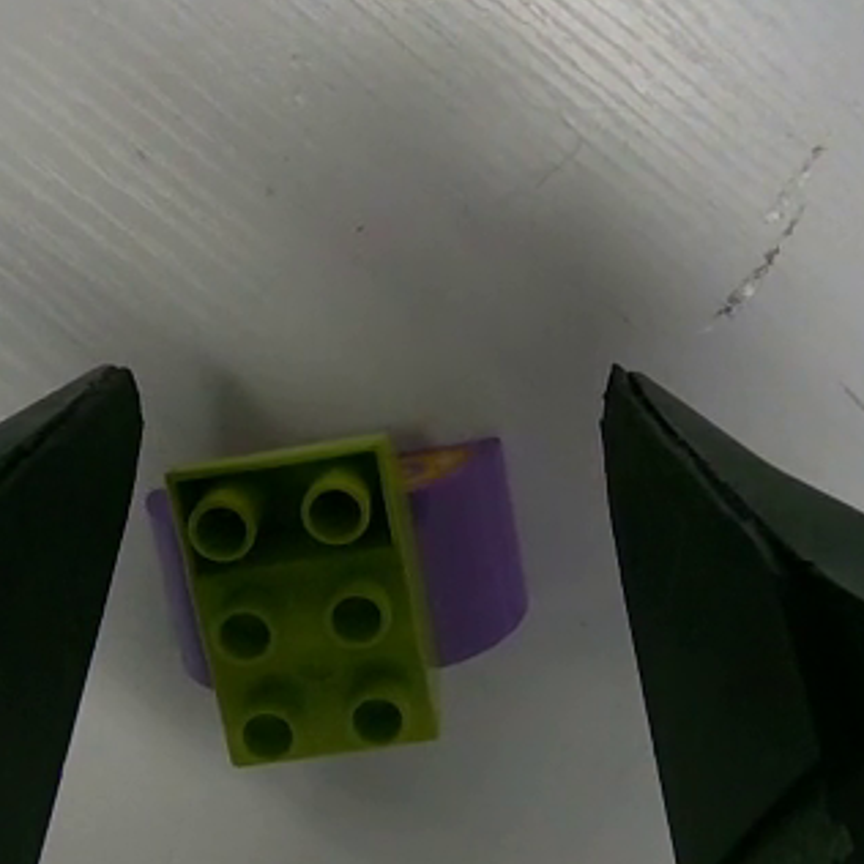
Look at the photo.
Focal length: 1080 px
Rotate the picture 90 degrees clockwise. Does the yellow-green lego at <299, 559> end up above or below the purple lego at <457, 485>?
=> above
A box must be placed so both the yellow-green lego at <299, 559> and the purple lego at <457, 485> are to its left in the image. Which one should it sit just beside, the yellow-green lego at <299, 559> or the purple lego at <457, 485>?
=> the purple lego
